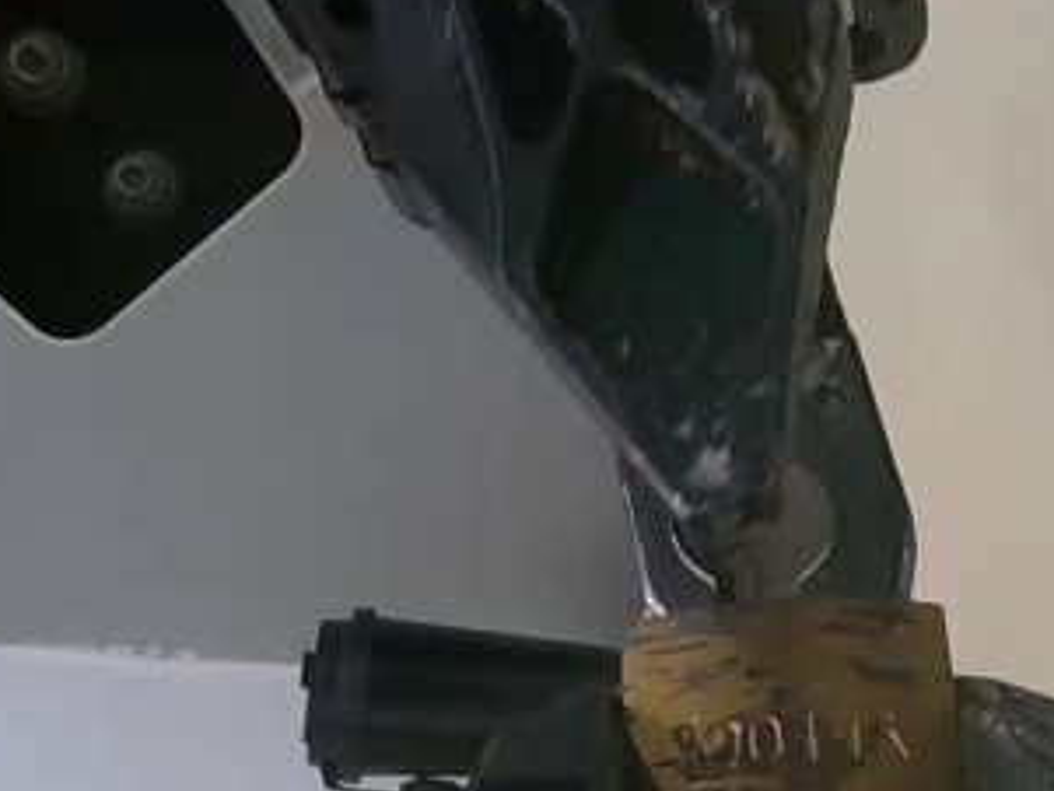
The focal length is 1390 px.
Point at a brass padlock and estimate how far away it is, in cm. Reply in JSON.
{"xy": [793, 719], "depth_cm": 9.2}
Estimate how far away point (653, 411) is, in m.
0.091
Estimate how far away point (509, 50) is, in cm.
8.4
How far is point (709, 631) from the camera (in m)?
0.095
